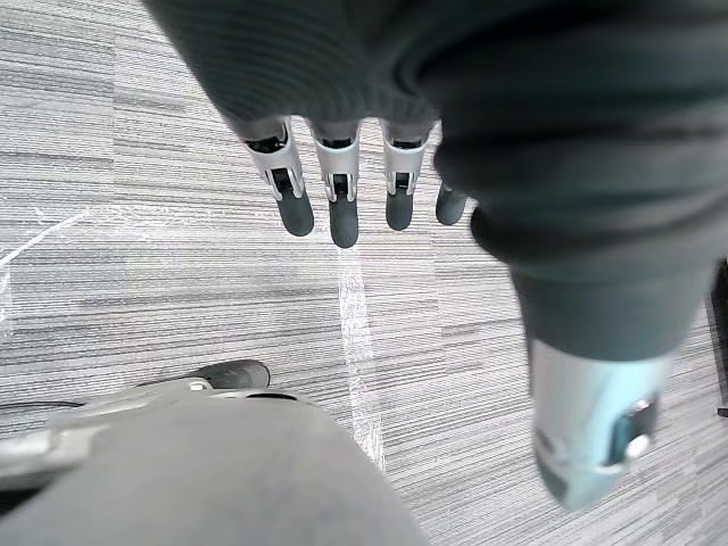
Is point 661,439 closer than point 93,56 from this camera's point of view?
No

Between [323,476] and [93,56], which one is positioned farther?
[93,56]

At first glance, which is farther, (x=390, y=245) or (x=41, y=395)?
(x=390, y=245)

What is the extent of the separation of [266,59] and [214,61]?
0.012 metres

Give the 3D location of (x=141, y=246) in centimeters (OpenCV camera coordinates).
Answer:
(-33.7, -5.3, 49.9)

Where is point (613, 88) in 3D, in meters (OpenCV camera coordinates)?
(0.028, -0.023, 0.041)

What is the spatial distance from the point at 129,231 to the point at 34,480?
1.406ft

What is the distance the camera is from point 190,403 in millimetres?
224

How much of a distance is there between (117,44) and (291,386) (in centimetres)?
58.3

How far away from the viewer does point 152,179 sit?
0.512 metres

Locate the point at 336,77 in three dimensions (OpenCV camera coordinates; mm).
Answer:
(-8, -42, 71)

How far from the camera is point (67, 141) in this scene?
0.477 m

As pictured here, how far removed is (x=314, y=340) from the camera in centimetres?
57.9

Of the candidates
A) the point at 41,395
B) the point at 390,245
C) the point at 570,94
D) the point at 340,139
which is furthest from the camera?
the point at 390,245

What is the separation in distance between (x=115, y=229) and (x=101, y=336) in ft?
0.495

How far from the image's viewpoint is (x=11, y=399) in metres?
0.432

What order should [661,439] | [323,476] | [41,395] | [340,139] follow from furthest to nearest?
[661,439] → [41,395] → [323,476] → [340,139]

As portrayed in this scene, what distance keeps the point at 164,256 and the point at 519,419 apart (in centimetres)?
75.9

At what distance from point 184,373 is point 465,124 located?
1.834ft

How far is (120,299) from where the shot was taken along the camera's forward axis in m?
0.484

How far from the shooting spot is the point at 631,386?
0.202 feet

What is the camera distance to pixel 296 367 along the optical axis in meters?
0.563

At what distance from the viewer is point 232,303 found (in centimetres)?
53.4
